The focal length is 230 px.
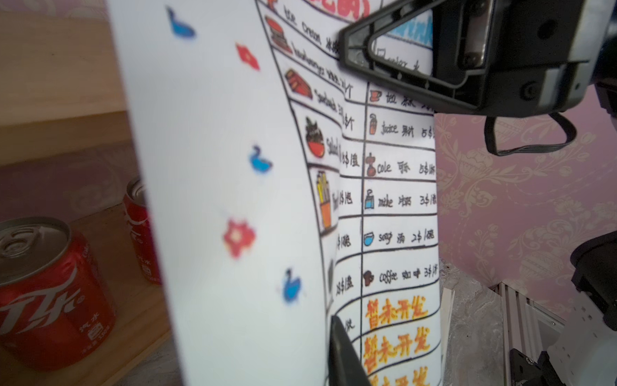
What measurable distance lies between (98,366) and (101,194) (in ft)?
0.84

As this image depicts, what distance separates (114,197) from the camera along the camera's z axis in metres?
0.39

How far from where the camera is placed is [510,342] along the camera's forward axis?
1.876ft

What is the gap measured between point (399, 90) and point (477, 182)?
2.280 feet

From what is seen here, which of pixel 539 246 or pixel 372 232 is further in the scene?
pixel 539 246

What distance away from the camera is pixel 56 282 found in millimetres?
157

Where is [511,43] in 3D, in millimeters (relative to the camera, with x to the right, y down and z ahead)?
(97, -67, 111)

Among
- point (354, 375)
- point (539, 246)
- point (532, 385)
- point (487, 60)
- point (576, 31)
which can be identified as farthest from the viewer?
point (539, 246)

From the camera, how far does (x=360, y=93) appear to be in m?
0.12

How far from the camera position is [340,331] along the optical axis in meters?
0.08

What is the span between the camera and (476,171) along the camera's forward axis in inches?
25.79

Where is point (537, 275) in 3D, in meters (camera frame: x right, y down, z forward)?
(0.661, 0.222, 0.665)

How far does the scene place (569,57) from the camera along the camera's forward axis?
0.317 ft

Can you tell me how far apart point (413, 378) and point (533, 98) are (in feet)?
0.53

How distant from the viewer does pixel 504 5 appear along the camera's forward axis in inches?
4.26

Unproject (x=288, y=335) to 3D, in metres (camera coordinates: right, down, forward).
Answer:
(-0.005, 0.036, 0.063)

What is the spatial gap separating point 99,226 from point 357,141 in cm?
35.3

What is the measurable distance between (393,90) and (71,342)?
29.1 cm

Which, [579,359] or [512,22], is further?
[579,359]

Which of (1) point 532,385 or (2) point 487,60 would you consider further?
(1) point 532,385

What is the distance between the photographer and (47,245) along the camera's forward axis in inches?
6.42

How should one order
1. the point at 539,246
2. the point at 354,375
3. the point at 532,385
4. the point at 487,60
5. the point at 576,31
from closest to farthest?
1. the point at 354,375
2. the point at 576,31
3. the point at 487,60
4. the point at 532,385
5. the point at 539,246

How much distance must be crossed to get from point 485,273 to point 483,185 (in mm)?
284
